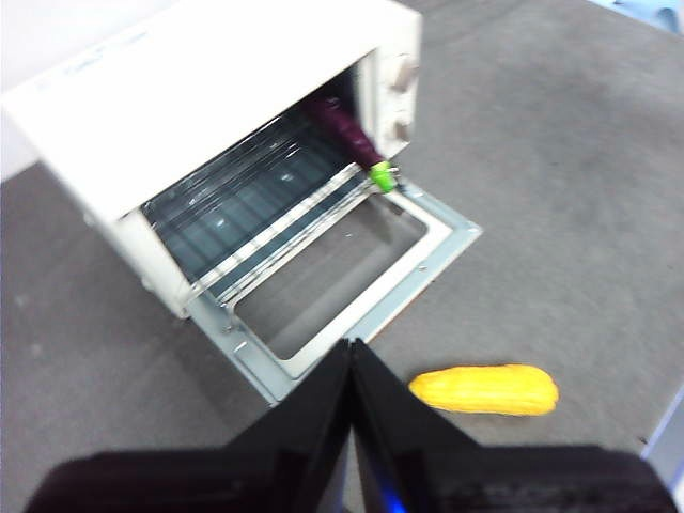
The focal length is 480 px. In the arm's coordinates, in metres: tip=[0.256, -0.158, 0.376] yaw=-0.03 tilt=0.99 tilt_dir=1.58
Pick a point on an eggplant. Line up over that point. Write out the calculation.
Eggplant: pixel (344, 128)
Where the gripper would land: below the picture
Offset right in the picture ≈ -0.020 m
Offset up in the picture ≈ 0.370 m
Picture right, in the arm's axes = (cos(yaw), sin(yaw)) = (cos(-0.03), sin(-0.03)) = (1.000, -0.030)
Picture up, in the arm's axes = (-sin(yaw), cos(yaw)) = (0.030, 1.000)
Move = offset right × picture right + offset up × picture up = -0.020 × (1.000, -0.030) + 0.370 × (0.030, 1.000) = (-0.009, 0.371) m
Target = tip + move = (0.256, -0.158) + (-0.009, 0.371) = (0.247, 0.213) m
Distance to move = √((-0.009)² + 0.371²) = 0.371 m
Lined up before moving (within 0.02 m)? 0.371 ≥ 0.02, so no
